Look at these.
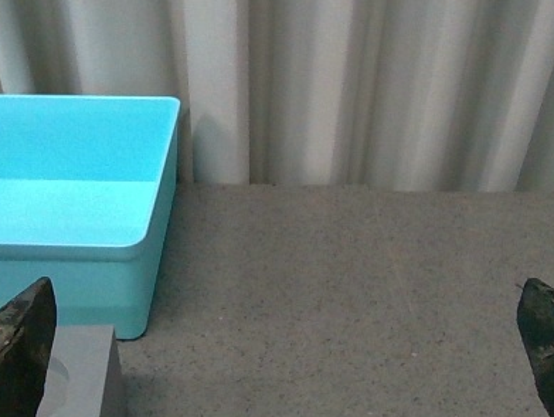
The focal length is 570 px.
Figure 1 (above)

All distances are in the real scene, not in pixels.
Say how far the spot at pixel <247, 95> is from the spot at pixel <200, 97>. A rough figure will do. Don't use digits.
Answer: five centimetres
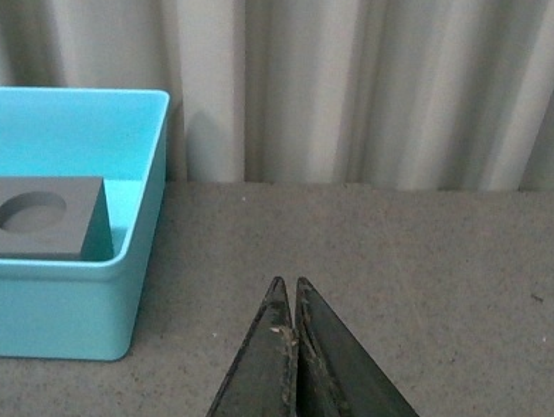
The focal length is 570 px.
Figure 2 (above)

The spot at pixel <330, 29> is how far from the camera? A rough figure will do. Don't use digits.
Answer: fifty-one centimetres
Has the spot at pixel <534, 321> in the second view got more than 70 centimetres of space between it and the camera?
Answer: no
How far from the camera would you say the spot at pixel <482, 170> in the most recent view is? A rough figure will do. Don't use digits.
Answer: sixty-four centimetres
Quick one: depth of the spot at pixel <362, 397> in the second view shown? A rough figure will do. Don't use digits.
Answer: seven centimetres
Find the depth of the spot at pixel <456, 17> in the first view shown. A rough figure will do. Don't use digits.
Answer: fifty-five centimetres
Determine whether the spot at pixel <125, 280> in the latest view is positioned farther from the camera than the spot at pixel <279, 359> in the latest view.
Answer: yes
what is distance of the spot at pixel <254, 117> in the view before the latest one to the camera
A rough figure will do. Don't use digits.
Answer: sixty-one centimetres
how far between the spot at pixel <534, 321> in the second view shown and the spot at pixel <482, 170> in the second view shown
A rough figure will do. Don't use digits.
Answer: twenty-two centimetres
